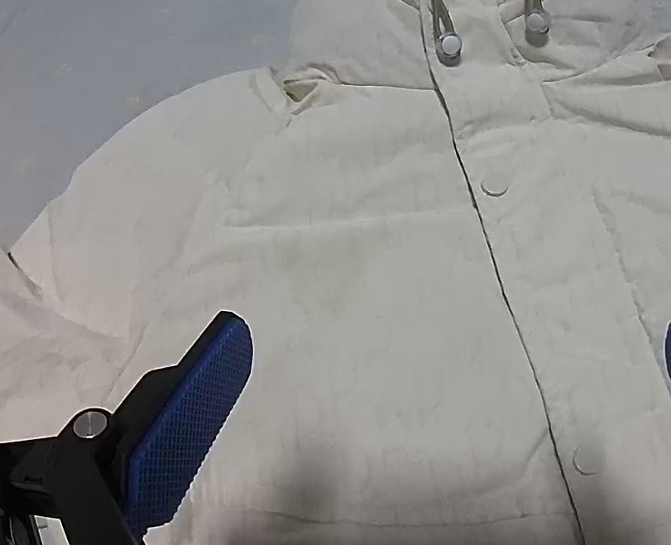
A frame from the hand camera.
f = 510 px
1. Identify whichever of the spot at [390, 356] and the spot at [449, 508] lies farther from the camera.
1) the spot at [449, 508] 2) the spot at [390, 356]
2
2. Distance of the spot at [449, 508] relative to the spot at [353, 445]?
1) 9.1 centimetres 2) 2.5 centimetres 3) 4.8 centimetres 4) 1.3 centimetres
3
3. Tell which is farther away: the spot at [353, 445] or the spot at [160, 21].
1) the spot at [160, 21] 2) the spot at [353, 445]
1
